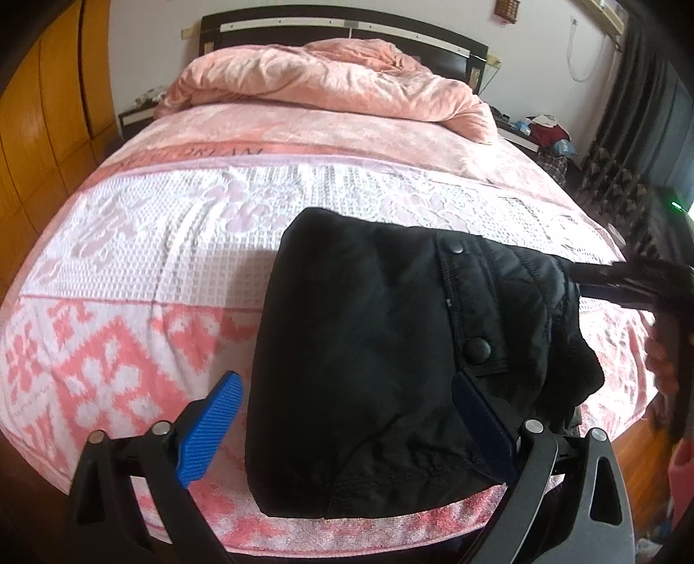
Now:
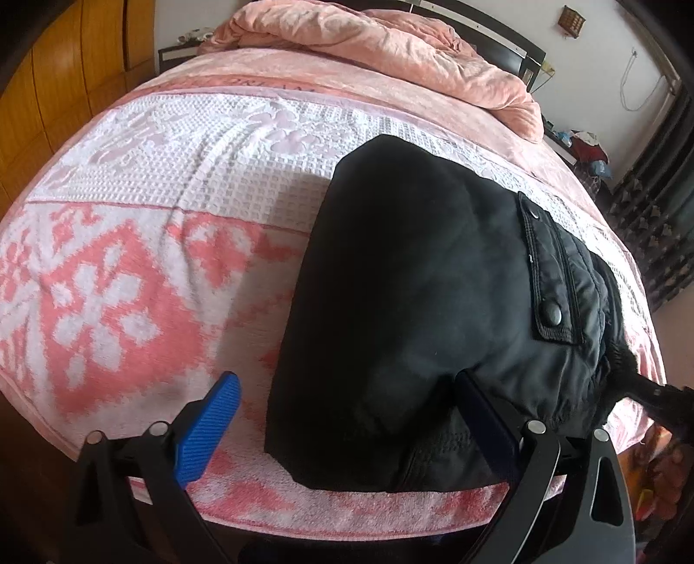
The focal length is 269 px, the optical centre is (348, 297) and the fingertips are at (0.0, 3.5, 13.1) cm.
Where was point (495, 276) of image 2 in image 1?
[405, 335]
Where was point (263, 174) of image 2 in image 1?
[222, 257]
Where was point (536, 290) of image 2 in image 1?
[458, 332]
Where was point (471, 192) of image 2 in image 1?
[381, 253]
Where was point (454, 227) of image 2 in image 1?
[361, 298]
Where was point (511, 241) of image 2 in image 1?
[427, 289]
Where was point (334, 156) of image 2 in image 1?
[282, 225]
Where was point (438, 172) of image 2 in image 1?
[350, 241]
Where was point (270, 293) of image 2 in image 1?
[241, 368]
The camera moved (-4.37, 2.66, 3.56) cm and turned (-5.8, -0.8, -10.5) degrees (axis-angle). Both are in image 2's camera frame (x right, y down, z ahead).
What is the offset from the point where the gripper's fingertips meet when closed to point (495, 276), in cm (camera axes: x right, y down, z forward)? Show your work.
In image 1: (405, 335)
Lens distortion: too large to triangulate
Depth by eye ~ 13.7 cm
Right of the camera ~ 8.5 cm
Down from the camera ~ -1.2 cm
Offset = (right, down, depth) - fingertips = (8.5, -1.2, 13.7) - (0.0, 3.5, 13.1) = (8.5, -4.7, 0.6) cm
Would closing now pinch that exact spot? no
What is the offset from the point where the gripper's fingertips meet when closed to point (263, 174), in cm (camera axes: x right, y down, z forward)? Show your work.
In image 1: (222, 257)
Lens distortion: too large to triangulate
Depth by eye ~ 25.2 cm
Right of the camera ~ -8.9 cm
Down from the camera ~ -13.0 cm
Offset = (right, down, depth) - fingertips = (-8.9, -13.0, 25.2) - (0.0, 3.5, 13.1) = (-8.9, -16.5, 12.1) cm
Would closing now pinch that exact spot? no
